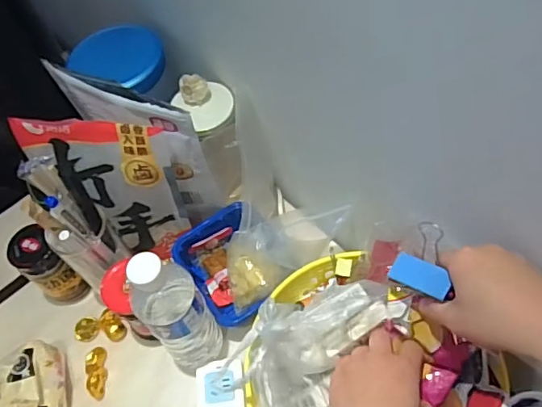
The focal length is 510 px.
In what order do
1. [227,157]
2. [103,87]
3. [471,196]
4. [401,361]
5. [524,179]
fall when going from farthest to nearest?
[471,196] → [524,179] → [227,157] → [103,87] → [401,361]

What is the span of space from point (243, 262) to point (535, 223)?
0.487 metres

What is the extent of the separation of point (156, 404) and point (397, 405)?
36.1 cm

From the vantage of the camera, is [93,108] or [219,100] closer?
[93,108]

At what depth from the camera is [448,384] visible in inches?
18.43

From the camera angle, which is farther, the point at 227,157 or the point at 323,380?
the point at 227,157

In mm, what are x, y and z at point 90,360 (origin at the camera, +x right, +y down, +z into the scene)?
(-231, 201, 658)

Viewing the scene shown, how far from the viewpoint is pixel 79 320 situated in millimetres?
697

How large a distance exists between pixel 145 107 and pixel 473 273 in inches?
14.50

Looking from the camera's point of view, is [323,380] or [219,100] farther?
[219,100]

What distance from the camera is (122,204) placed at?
647 millimetres

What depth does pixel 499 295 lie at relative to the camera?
35.2cm

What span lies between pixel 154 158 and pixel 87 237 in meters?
0.114

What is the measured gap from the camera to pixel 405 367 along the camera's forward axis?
0.409 meters

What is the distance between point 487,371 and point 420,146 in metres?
0.569

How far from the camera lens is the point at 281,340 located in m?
0.448

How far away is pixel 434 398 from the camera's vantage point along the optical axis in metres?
0.466

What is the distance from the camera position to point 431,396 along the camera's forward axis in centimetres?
46.6

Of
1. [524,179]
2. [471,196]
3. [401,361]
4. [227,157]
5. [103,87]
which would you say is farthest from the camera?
[471,196]

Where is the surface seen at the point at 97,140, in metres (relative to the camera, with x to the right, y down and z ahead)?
(-0.196, -0.072, 0.582)

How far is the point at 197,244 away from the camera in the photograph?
0.707m

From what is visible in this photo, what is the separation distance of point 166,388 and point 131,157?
0.292m

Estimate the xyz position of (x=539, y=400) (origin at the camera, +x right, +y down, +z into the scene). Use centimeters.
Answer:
(26.8, 19.6, 51.1)
